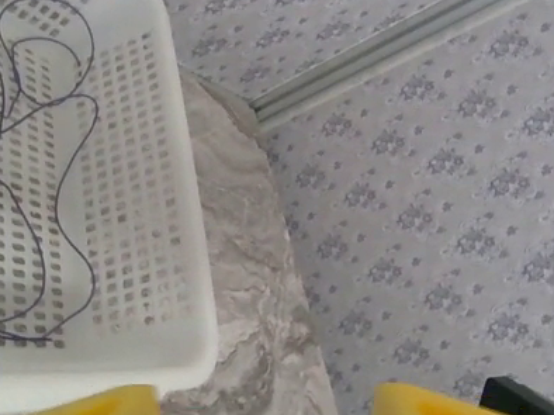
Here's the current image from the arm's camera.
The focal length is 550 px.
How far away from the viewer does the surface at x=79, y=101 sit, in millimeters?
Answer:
approximately 468 millimeters
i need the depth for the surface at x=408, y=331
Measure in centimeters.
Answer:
approximately 76.3 centimeters
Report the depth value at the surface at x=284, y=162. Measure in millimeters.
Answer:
approximately 883 millimeters
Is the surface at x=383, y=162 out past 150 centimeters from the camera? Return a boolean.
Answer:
false
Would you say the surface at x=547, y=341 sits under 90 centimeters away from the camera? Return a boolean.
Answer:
true
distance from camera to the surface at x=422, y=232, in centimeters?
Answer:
approximately 76.9 centimeters
